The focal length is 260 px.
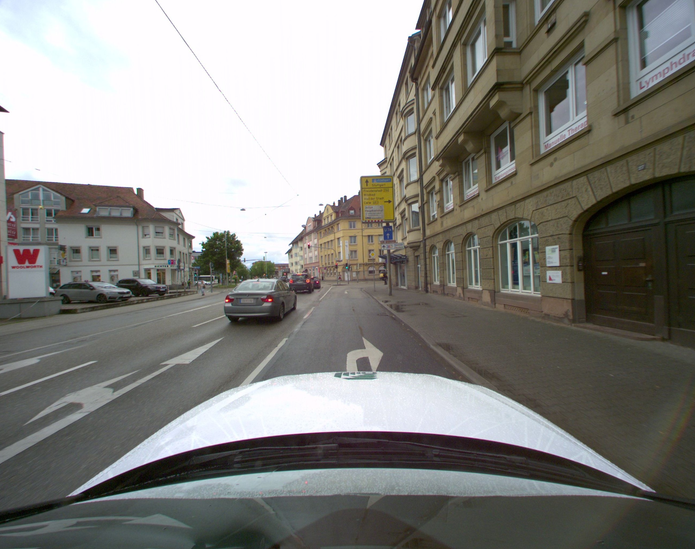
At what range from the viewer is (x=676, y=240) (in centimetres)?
428

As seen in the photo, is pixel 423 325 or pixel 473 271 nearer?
pixel 423 325

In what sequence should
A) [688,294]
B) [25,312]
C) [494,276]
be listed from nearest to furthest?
[688,294] < [494,276] < [25,312]

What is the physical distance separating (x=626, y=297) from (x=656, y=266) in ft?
2.68

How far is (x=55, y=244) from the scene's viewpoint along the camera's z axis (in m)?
39.0

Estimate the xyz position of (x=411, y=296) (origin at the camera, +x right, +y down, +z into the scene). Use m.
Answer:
(3.77, 1.29, 15.25)

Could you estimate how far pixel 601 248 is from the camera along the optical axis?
5.54 m

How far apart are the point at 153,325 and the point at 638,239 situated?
1295 centimetres

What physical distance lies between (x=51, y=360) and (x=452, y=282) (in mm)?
13858

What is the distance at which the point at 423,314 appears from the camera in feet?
30.4

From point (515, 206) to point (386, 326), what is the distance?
533cm

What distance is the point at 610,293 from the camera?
17.8 feet

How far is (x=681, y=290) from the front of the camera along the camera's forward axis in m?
4.26

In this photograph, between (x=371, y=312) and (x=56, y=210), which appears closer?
(x=371, y=312)

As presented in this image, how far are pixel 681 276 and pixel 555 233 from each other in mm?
2397

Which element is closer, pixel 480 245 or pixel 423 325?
pixel 423 325

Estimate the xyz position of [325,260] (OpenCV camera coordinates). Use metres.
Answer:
(-5.42, -3.64, 67.36)

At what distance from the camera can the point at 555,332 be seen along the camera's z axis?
5.72 m

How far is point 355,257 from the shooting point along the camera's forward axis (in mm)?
57846

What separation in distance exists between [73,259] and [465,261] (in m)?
53.1

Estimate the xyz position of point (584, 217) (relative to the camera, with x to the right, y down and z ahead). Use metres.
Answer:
(5.35, -1.26, 5.76)

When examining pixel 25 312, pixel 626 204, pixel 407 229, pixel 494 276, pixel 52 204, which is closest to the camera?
pixel 626 204

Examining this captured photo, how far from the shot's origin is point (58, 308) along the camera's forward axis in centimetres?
1407
